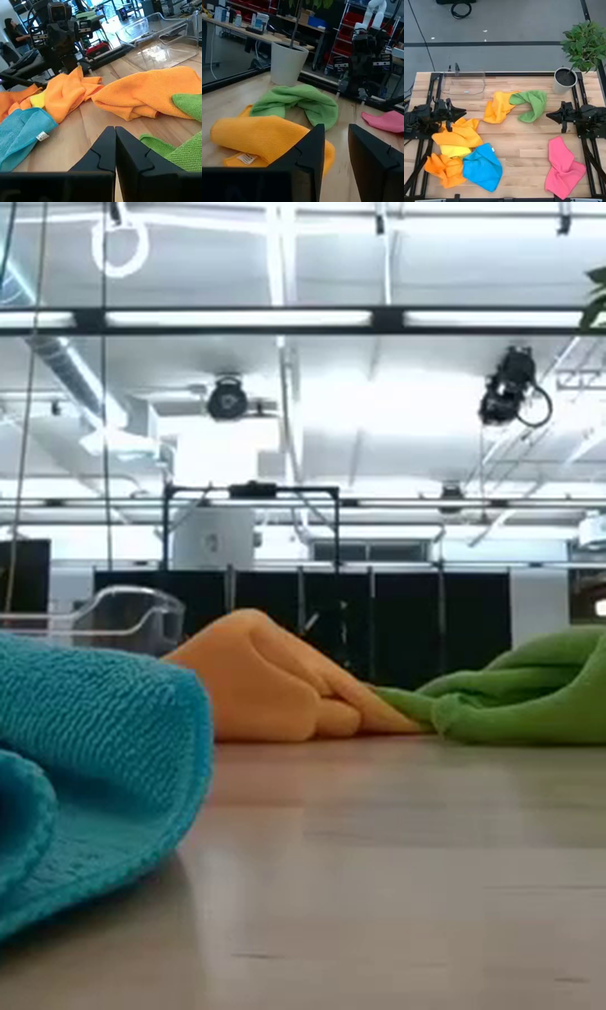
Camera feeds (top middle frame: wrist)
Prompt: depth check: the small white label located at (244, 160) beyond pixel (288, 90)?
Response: No.

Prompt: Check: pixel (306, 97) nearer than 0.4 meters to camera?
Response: No.

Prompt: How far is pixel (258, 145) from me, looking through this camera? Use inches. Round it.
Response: Approx. 12 inches.

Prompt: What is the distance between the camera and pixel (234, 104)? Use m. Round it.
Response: Approx. 0.46 meters.

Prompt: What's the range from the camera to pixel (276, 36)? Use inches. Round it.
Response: Approx. 97 inches.

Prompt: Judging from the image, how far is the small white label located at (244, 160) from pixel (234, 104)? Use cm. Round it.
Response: Approx. 19 centimeters.

